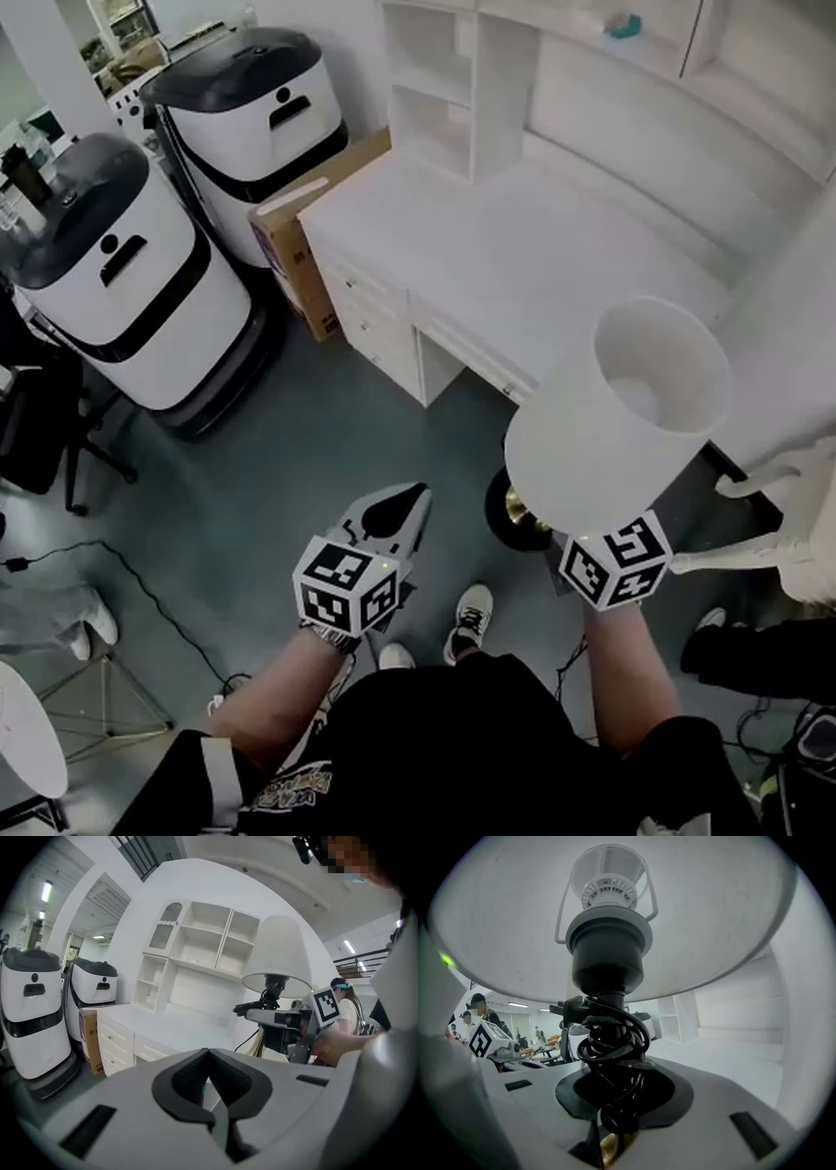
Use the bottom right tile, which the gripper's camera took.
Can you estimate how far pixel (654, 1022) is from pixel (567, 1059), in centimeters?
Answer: Around 152 cm
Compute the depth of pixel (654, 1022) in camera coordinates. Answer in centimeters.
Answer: Around 153 cm
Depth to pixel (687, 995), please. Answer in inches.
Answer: Around 32 in
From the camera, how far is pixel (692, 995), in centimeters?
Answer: Around 83 cm
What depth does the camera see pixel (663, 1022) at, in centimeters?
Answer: Around 101 cm
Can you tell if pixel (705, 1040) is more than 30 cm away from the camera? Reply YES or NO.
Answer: YES
